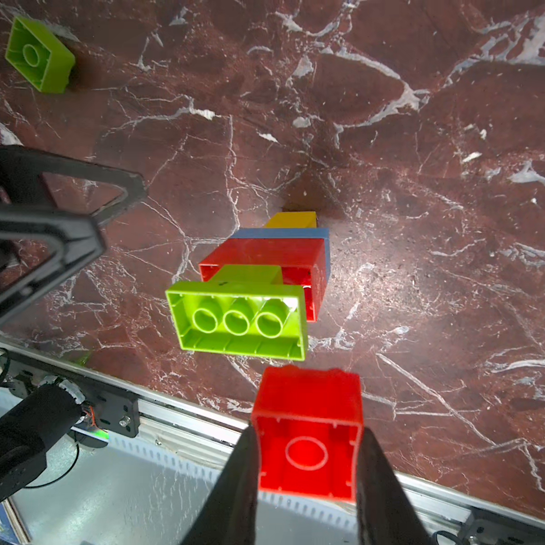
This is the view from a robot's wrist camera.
Prompt: Sorting objects by depth in ascending order, with depth measured from the camera, which comes first, the red block near (308, 415) or the lime green lego brick near (38, 55)?
Response: The red block

Prompt: If the arm slides the lime green lego brick near (38, 55) to the right in the image, does that move it toward or away from the red block near (308, 415)?
Response: Toward

Prompt: In the OpenGL convention, where the camera looks down the negative z axis, which object has a z value nearer to zero, the lime green lego brick near (38, 55) or the red block near (308, 415)?
Response: The red block

Prompt: In the camera image, which way should you not move to go from the lime green lego brick near (38, 55) toward the red block near (308, 415), right or left?
Response: Left

